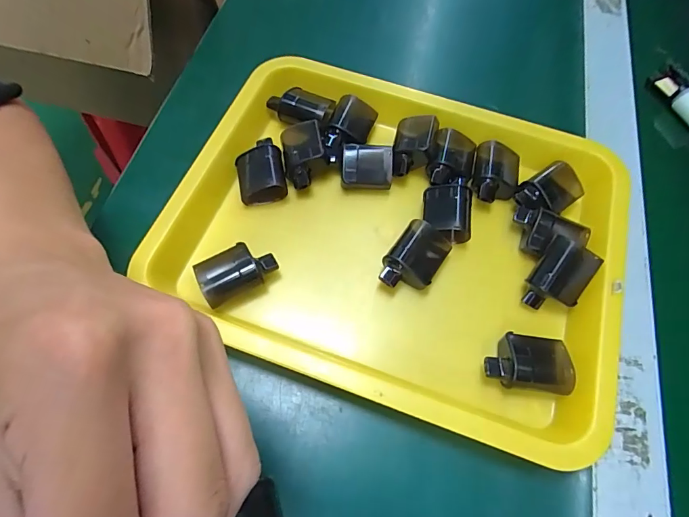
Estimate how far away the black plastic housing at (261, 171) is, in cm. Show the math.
Opposite edges: (259, 140), (270, 202)
True size ≈ 5.2 cm
Size in pixels = sqrt((270 - 259)^2 + (202 - 140)^2) = 63 px
Focal length ≈ 420 px
Distance = focal length * true size / size in pixels = 420 * 5.2 / 63 = 34.7 cm
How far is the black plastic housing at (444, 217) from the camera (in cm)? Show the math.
Opposite edges: (454, 183), (454, 243)
True size ≈ 4.8 cm
Size in pixels = 243 - 183 = 60 px
Distance = focal length * true size / size in pixels = 420 * 4.8 / 60 = 33.6 cm
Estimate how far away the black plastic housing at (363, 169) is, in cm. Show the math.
Opposite edges: (341, 166), (392, 166)
True size ≈ 4.3 cm
Size in pixels = 392 - 341 = 51 px
Distance = focal length * true size / size in pixels = 420 * 4.3 / 51 = 35.4 cm
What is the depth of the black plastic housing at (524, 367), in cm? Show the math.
Opposite edges: (484, 358), (575, 370)
True size ≈ 6.3 cm
Size in pixels = sqrt((575 - 484)^2 + (370 - 358)^2) = 92 px
Distance = focal length * true size / size in pixels = 420 * 6.3 / 92 = 28.8 cm
